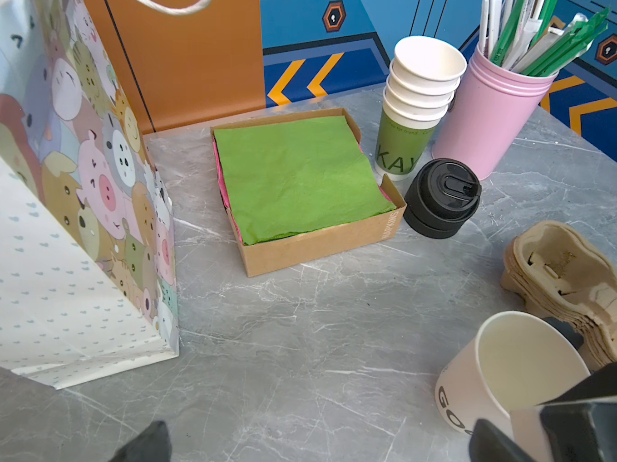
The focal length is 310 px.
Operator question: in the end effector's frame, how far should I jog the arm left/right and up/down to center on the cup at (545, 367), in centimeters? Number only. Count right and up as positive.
(19.1, -10.4)
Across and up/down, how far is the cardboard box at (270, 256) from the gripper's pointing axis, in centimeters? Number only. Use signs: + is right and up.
(-6.0, -6.2)
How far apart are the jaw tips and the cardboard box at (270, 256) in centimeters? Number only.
26.7
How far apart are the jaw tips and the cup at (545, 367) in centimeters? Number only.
25.5
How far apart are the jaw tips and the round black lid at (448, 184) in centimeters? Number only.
37.4
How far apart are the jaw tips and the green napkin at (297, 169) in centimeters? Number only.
35.4
